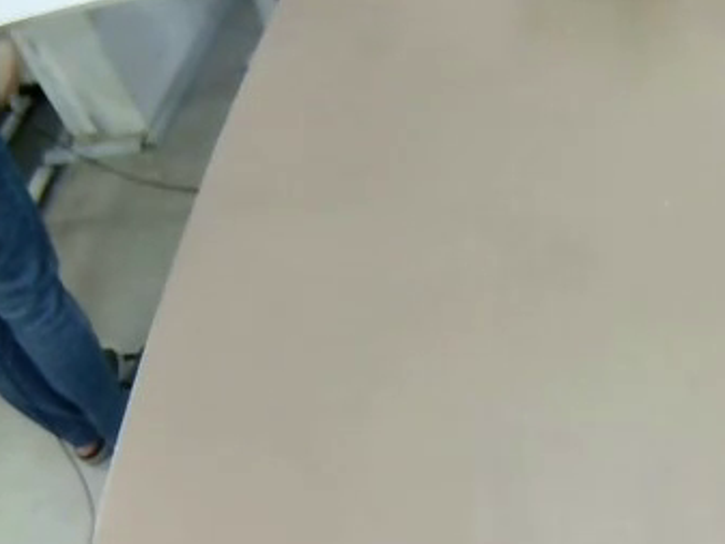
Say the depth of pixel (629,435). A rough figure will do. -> Approximately 51 cm.
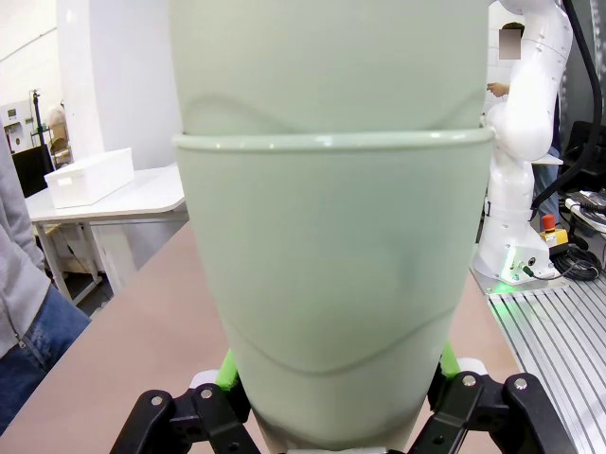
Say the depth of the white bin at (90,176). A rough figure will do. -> Approximately 110 cm.
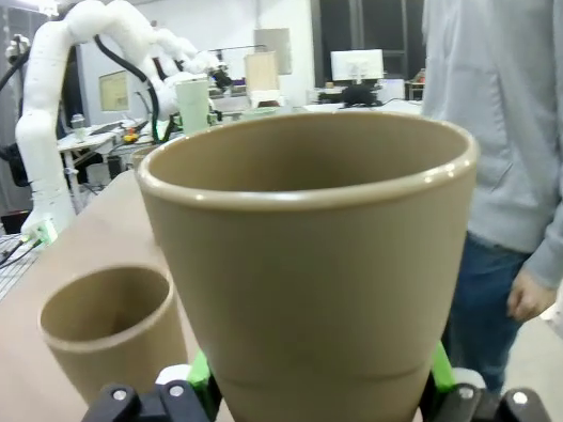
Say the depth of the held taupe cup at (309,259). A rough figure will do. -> Approximately 6 cm.
